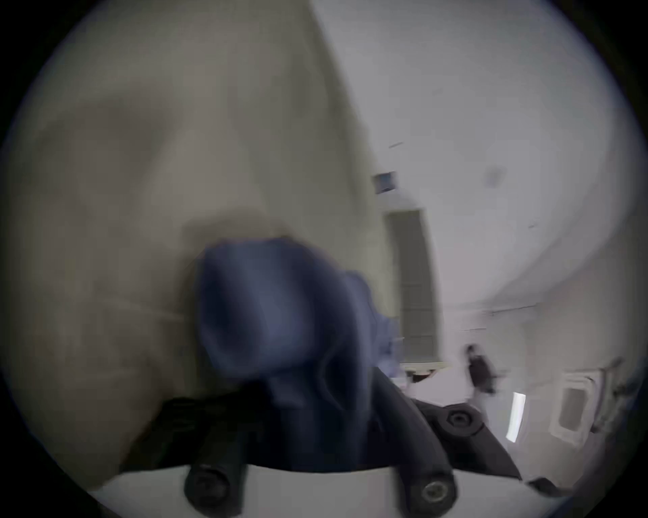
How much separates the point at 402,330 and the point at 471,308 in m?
3.769

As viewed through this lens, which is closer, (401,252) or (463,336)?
(401,252)

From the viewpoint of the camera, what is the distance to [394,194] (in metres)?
1.374

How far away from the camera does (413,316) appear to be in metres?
1.052

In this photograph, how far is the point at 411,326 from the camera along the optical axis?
103.1cm

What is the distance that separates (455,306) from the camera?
141.89 inches

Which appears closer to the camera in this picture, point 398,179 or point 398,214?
point 398,179

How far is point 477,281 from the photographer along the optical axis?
259.3cm

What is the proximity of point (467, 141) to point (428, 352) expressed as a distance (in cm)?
133.1

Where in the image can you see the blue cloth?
[272, 309]

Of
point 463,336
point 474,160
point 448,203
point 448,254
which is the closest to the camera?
point 474,160

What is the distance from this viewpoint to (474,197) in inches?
48.52

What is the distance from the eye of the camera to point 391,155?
107.5cm

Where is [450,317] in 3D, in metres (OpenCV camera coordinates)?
(2.810, 1.284, 3.575)

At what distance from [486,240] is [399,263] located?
1.436 metres

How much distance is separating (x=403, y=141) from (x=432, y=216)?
0.816m

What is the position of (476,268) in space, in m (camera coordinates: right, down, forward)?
(2.266, 0.136, 2.268)

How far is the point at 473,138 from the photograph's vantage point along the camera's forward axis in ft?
2.621
